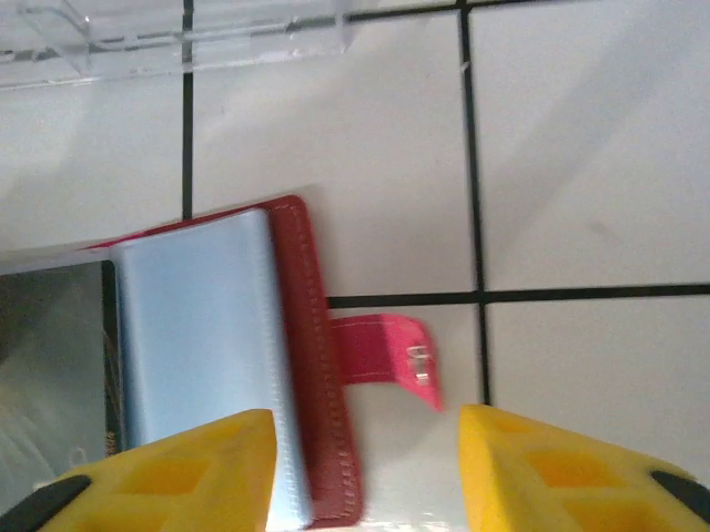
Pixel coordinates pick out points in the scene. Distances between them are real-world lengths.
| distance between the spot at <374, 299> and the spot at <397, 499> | 0.063 m |
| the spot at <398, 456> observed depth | 0.139 m |
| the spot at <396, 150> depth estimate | 0.148 m |
